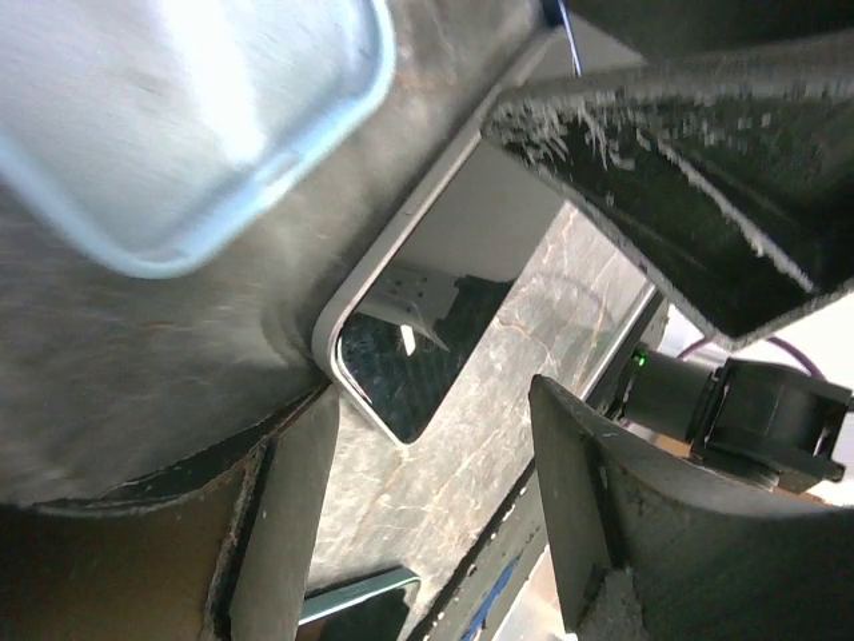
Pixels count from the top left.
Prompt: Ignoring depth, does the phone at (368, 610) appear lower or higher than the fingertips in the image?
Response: lower

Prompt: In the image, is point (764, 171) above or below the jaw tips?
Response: above

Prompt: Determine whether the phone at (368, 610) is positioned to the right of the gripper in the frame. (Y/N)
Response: N

